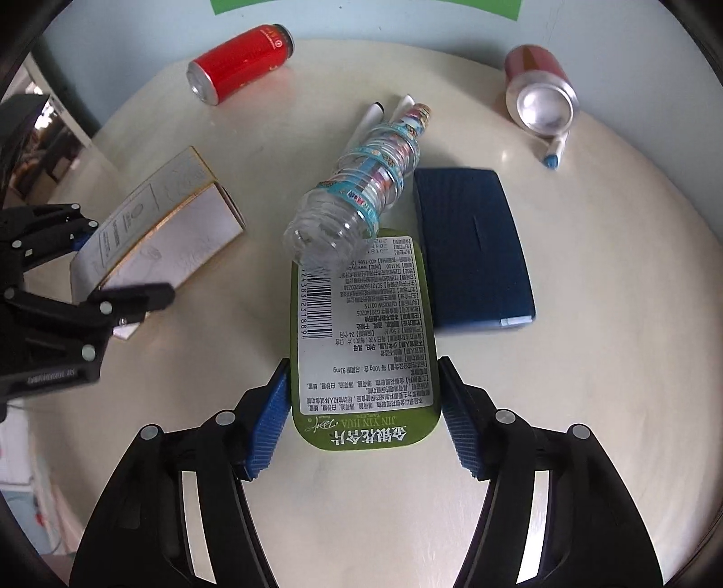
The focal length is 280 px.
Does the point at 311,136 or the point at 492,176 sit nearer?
the point at 492,176

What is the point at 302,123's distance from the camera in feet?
0.583

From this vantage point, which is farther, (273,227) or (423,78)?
(423,78)

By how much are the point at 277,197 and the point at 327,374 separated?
11.1 centimetres

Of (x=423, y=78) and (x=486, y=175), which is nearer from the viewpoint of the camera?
(x=486, y=175)

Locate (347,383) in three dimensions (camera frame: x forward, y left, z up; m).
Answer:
(0.099, 0.007, -0.031)

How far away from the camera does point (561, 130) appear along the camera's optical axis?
0.497 ft

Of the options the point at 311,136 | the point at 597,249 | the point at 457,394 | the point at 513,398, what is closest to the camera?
the point at 457,394

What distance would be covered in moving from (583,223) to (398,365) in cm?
16.4

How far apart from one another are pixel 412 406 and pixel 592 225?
0.578ft

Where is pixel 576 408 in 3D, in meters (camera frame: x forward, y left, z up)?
(0.108, -0.113, -0.059)

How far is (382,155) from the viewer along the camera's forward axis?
123 mm

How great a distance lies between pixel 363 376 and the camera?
10.0cm

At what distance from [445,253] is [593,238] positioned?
12.3 cm

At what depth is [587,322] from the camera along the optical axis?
122 millimetres

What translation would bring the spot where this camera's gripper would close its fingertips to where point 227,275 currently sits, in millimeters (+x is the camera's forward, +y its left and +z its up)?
(9, 77, 50)

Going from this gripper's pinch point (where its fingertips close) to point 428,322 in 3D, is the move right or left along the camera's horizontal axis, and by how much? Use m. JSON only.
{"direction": "right", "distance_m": 0.024}

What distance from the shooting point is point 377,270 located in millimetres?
115

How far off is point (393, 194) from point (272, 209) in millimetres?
73

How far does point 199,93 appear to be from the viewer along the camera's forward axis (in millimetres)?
199

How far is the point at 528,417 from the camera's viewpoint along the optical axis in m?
0.110

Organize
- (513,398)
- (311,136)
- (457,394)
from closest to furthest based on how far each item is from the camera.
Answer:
(457,394) < (513,398) < (311,136)

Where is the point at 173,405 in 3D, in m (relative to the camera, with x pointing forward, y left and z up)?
(0.116, 0.104, -0.058)

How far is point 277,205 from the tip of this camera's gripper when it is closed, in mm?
109

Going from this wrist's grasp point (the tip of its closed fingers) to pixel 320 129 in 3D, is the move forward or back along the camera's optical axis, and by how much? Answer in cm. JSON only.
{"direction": "forward", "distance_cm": 4.5}

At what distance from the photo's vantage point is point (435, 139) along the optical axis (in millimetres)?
166

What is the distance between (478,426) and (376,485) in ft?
0.216
